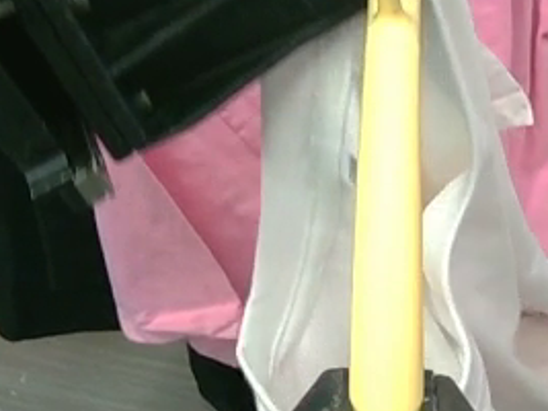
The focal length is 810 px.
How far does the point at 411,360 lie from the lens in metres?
0.122

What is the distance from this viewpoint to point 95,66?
0.190 meters

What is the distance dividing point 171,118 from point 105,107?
2.1 cm

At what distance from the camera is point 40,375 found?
2.572 feet

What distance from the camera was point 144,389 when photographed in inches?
28.97

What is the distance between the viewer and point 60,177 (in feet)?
0.624

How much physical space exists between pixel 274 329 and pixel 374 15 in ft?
0.408

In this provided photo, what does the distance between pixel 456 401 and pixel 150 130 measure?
4.63 inches

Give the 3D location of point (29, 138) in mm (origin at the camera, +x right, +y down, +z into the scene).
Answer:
(-52, -14, 186)

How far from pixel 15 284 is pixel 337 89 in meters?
0.313

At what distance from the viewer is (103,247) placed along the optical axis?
0.461 m

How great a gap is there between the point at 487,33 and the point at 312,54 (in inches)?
13.46

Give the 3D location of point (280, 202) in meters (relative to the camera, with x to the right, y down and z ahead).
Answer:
(0.002, -0.001, 0.248)

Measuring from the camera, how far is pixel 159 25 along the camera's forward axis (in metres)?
0.203

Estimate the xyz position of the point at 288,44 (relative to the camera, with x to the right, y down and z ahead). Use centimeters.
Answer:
(0.5, -4.2, 21.9)

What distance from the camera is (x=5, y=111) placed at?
0.181m

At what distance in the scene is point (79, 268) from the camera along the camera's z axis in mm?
474
